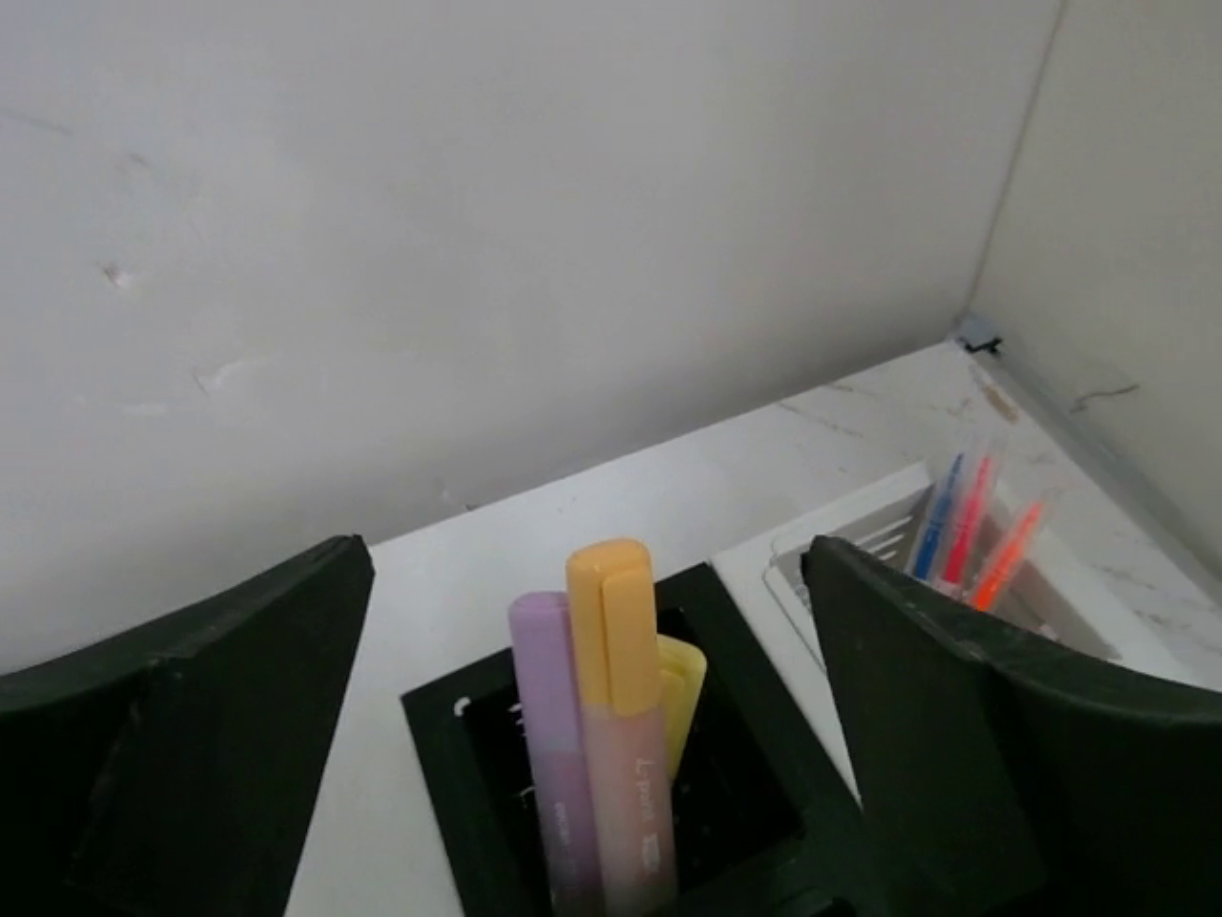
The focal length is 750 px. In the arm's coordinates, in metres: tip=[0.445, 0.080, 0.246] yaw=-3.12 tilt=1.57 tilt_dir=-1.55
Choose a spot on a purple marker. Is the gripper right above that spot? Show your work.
Purple marker: pixel (545, 669)
Spot straight below the gripper: (598, 672)
Gap right in the image: about -0.016 m
Gap up in the image: about 0.006 m
Image right, in the arm's axes = (cos(yaw), sin(yaw)) = (cos(-3.12), sin(-3.12)) = (-1.000, -0.022)
Image up, in the arm's axes = (-sin(yaw), cos(yaw)) = (0.022, -1.000)
Move = gap right * image right + gap up * image up = -0.016 * (-1.000, -0.022) + 0.006 * (0.022, -1.000) = (0.016, -0.006) m
New position = tip + move = (0.445, 0.080) + (0.016, -0.006) = (0.461, 0.074) m
Length of the move = sqrt(0.016^2 + (-0.006)^2) = 0.017 m
Lined up (within 0.02 m)? 0.017 < 0.02, so yes
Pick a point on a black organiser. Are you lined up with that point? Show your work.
Black organiser: pixel (770, 839)
Spot straight below the gripper: (598, 672)
Gap right in the image: about 0.048 m
Gap up in the image: about -0.031 m
Image right, in the arm's axes = (cos(yaw), sin(yaw)) = (cos(-3.12), sin(-3.12)) = (-1.000, -0.022)
Image up, in the arm's axes = (-sin(yaw), cos(yaw)) = (0.022, -1.000)
Move = gap right * image right + gap up * image up = 0.048 * (-1.000, -0.022) + (-0.031) * (0.022, -1.000) = (-0.049, 0.030) m
New position = tip + move = (0.445, 0.080) + (-0.049, 0.030) = (0.396, 0.110) m
Length of the move = sqrt((-0.049)^2 + 0.030^2) = 0.057 m
Lined up (within 0.02 m)? 0.057 >= 0.02, so no
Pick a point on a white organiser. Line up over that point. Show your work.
White organiser: pixel (1054, 597)
Spot straight below the gripper: (598, 672)
Gap right in the image: about 0.144 m
Gap up in the image: about 0.034 m
Image right, in the arm's axes = (cos(yaw), sin(yaw)) = (cos(-3.12), sin(-3.12)) = (-1.000, -0.022)
Image up, in the arm's axes = (-sin(yaw), cos(yaw)) = (0.022, -1.000)
Move = gap right * image right + gap up * image up = 0.144 * (-1.000, -0.022) + 0.034 * (0.022, -1.000) = (-0.143, -0.037) m
New position = tip + move = (0.445, 0.080) + (-0.143, -0.037) = (0.302, 0.043) m
Length of the move = sqrt((-0.143)^2 + (-0.037)^2) = 0.148 m
Lined up before the move (within 0.02 m)? 0.148 >= 0.02, so no
